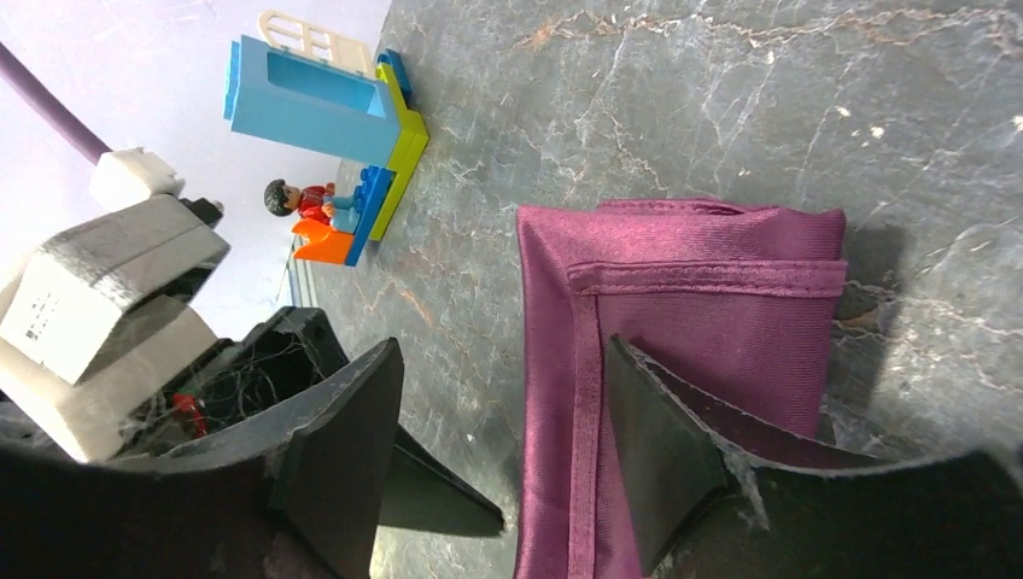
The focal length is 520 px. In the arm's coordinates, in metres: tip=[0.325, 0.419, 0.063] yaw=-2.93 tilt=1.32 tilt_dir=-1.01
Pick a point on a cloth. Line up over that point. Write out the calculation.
Cloth: pixel (701, 276)
Where the gripper would land: (540, 353)
Error right in the image ≈ 0.052 m
Error up in the image ≈ 0.013 m
Image right, in the arm's axes = (cos(yaw), sin(yaw)) = (cos(-2.93), sin(-2.93)) = (-0.978, -0.210)
Image up, in the arm's axes = (-sin(yaw), cos(yaw)) = (0.210, -0.978)
Move = error right * image right + error up * image up = 0.052 * (-0.978, -0.210) + 0.013 * (0.210, -0.978) = (-0.048, -0.024) m
New position = tip + move = (0.325, 0.419) + (-0.048, -0.024) = (0.277, 0.395) m
Distance to move = sqrt((-0.048)^2 + (-0.024)^2) = 0.054 m
Lined up before moving (within 0.02 m)? 0.054 >= 0.02, so no
